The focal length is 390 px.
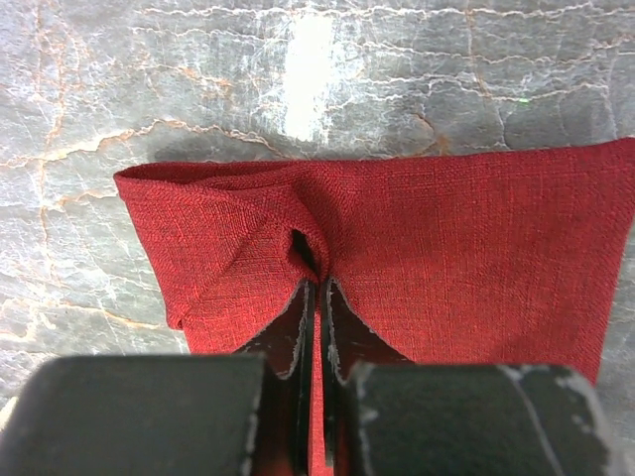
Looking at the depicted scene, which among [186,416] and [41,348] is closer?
[186,416]

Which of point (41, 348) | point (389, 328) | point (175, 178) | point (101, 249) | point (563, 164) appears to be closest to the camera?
point (563, 164)

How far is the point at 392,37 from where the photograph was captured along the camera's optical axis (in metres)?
0.113

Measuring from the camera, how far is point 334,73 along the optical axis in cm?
12.1

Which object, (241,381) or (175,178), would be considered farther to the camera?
(175,178)

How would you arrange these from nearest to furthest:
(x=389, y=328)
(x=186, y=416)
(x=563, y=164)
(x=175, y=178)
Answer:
(x=186, y=416)
(x=563, y=164)
(x=175, y=178)
(x=389, y=328)

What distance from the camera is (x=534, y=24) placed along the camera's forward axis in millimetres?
104

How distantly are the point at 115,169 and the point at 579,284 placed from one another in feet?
0.590

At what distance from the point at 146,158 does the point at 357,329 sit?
0.361 ft

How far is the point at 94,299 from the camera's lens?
0.202 meters

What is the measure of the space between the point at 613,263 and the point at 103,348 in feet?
0.814

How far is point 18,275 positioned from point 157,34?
0.159 metres

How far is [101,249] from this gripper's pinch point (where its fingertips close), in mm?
109

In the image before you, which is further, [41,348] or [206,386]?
[41,348]

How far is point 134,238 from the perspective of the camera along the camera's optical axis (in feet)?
0.571

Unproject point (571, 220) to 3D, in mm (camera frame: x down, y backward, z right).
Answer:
(-6, -121, 78)

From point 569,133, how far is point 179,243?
5.32 inches

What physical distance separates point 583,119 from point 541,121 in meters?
0.011

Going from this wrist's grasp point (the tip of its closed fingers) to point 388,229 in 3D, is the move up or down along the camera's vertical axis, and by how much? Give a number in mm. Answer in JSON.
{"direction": "up", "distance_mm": 22}

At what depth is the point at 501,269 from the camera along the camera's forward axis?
0.451ft

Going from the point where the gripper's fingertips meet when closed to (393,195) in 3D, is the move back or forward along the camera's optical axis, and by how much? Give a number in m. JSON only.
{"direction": "back", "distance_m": 0.020}

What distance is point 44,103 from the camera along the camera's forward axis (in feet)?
0.488

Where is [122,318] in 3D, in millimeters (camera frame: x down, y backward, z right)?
(42, -205, -106)

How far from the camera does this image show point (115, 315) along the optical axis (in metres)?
0.205

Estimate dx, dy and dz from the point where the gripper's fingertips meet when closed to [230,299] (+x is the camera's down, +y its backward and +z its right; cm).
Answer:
(0.7, -1.3, -3.7)

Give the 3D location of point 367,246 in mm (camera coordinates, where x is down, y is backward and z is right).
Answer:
(2, -142, 16)

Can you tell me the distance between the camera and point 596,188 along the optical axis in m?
0.114
